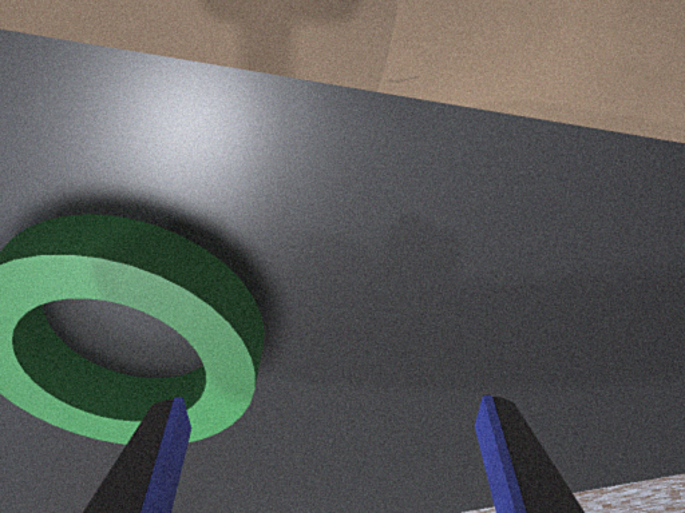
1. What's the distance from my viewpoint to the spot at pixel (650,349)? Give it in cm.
Roughly 22.7 cm from the viewpoint.
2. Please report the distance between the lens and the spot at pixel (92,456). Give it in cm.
The spot at pixel (92,456) sits about 29.9 cm away.
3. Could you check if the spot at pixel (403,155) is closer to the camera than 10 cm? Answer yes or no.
no
